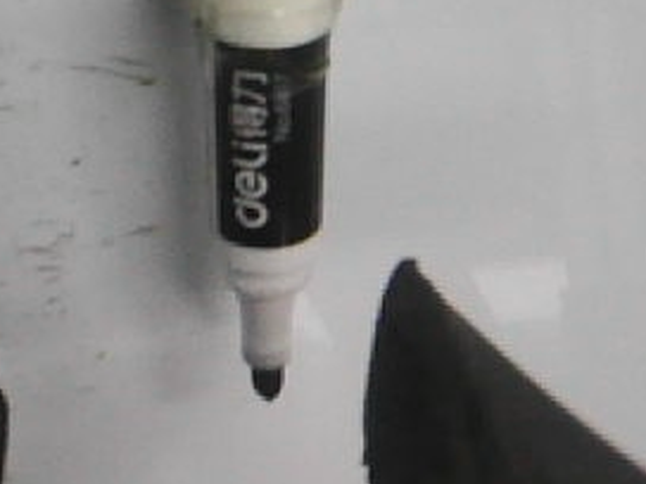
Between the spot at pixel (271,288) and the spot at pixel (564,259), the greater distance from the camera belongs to the spot at pixel (564,259).
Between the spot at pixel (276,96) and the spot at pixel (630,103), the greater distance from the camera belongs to the spot at pixel (630,103).
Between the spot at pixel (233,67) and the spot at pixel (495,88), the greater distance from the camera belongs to the spot at pixel (495,88).
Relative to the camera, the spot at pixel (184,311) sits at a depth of 182 millimetres.
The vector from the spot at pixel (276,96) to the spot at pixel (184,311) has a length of 58 millimetres.
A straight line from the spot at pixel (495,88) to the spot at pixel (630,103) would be 21 millimetres long.
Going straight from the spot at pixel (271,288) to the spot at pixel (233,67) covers 33 millimetres.
